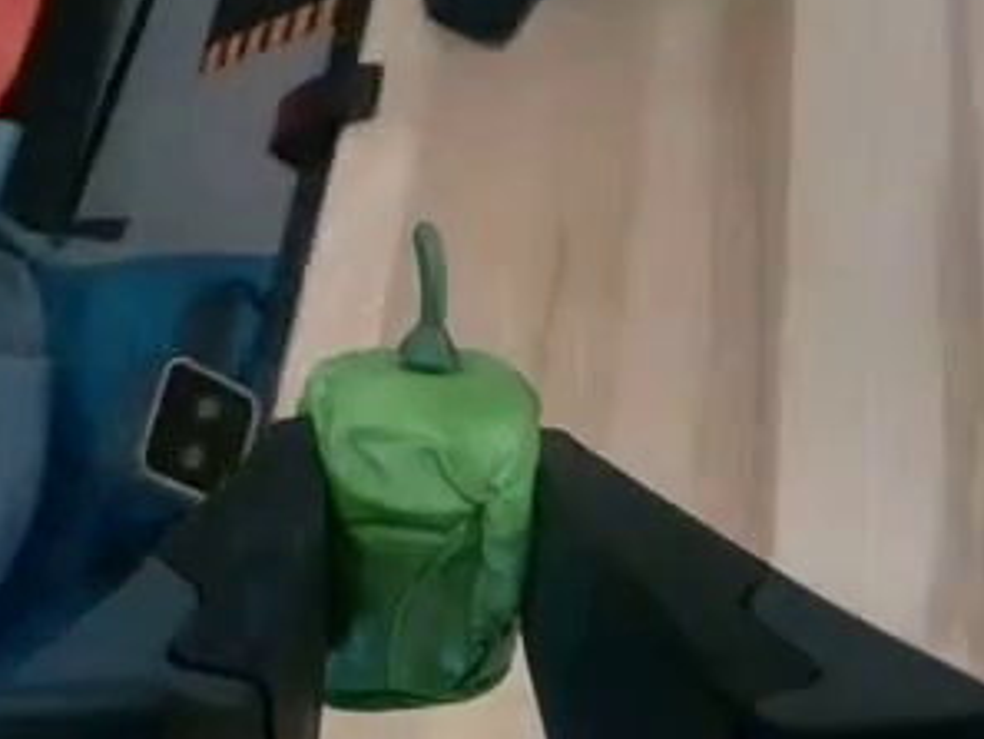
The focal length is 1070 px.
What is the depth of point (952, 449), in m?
0.242
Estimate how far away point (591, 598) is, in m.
0.083
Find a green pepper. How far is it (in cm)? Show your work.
Pixel: (422, 409)
Edge pixels: (330, 472), (535, 456)
Size in pixels = √((535 − 330)² + (472 − 456)²) = 206 px
Actual size ≈ 1.8 cm
Depth = focal length × actual size ÷ size in pixels = 1070 × 1.8 ÷ 206 = 9.3 cm
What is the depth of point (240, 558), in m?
0.074
